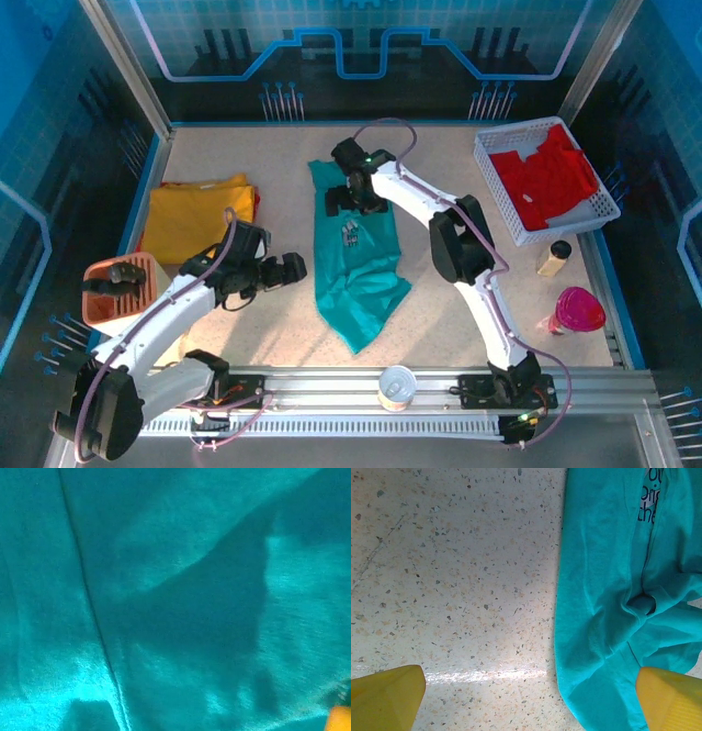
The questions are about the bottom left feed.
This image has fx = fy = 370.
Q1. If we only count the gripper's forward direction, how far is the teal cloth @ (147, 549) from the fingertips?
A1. Still 2 centimeters.

